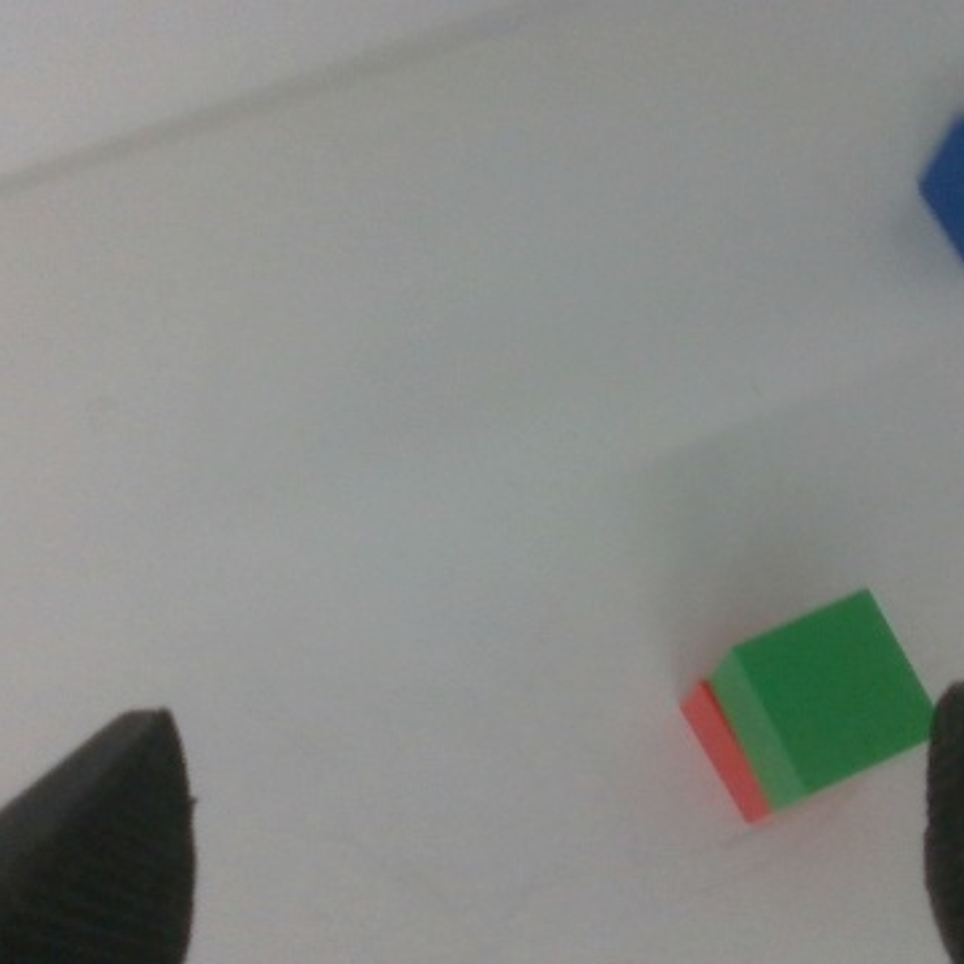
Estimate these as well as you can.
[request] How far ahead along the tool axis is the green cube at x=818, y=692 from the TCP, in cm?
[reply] Estimated 21.9 centimetres.
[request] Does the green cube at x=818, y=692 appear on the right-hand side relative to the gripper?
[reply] yes
